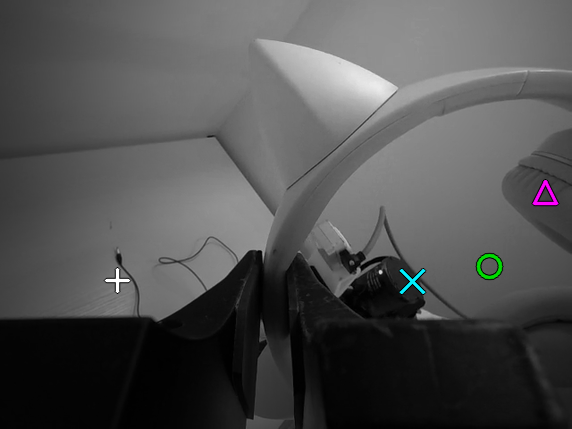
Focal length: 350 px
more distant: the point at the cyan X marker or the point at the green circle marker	The point at the green circle marker
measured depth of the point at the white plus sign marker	63 cm
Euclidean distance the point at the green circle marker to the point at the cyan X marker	46 cm
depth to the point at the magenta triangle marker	12 cm
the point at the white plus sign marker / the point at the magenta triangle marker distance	66 cm
